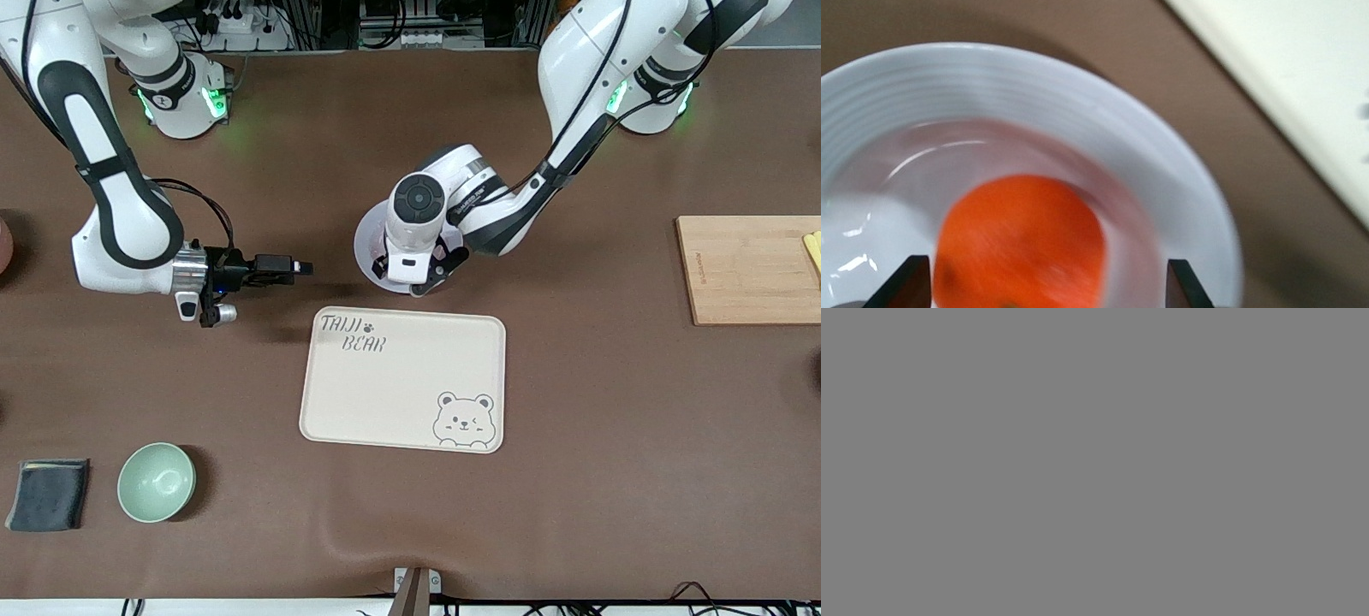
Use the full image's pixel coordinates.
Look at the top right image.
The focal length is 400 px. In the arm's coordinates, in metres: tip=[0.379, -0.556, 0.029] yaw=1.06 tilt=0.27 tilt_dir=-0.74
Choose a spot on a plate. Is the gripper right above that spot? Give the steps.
Plate: at (1000, 90)
Going straight down, the gripper lands at: (1049, 281)
Offset right in the image ~ -0.016 m
Offset up in the image ~ 0.078 m
Image right, in the arm's axes = (cos(yaw), sin(yaw)) = (cos(1.06), sin(1.06)) = (0.489, 0.872)
Image up, in the arm's axes = (-sin(yaw), cos(yaw)) = (-0.872, 0.489)
Move = offset right * image right + offset up * image up = -0.016 * (0.489, 0.872) + 0.078 * (-0.872, 0.489) = (-0.076, 0.024) m
Target = tip + move = (0.379, -0.556) + (-0.076, 0.024) = (0.303, -0.532) m
Distance to move = sqrt((-0.076)**2 + 0.024**2) = 0.080 m
Lined up (within 0.02 m)? 0.080 >= 0.02, so no
